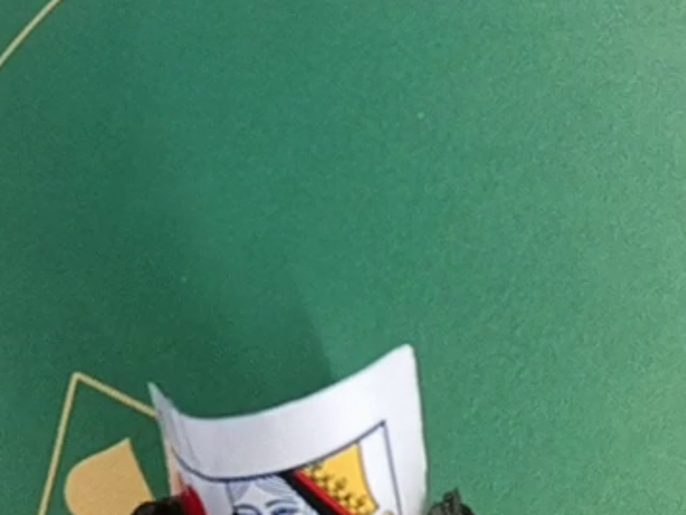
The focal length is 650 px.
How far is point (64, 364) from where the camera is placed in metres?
0.160

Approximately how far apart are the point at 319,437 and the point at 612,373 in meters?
0.069

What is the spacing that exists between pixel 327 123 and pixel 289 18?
3.0 centimetres

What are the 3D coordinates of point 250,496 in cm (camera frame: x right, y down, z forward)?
(-1.2, 3.3, 8.6)

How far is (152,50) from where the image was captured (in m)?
0.162

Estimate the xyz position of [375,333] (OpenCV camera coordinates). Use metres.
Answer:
(0.007, 0.016, 0.138)

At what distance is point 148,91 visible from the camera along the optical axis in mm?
161

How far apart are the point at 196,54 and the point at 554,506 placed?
0.136 metres

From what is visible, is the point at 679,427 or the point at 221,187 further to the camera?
the point at 221,187

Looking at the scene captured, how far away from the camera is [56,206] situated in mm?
166

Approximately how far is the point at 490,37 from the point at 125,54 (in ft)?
0.320

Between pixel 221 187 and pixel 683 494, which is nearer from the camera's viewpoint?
pixel 683 494

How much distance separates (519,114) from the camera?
5.25 inches

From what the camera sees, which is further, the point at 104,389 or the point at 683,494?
the point at 104,389

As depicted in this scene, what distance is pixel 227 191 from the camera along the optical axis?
15.1 centimetres

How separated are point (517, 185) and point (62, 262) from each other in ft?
0.386

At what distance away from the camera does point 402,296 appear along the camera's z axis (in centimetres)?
13.7

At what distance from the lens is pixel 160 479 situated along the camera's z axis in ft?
0.487

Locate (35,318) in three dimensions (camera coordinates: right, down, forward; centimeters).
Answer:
(-8.4, 1.8, 16.4)

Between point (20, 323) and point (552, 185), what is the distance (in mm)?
143

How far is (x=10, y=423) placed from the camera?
0.537 ft
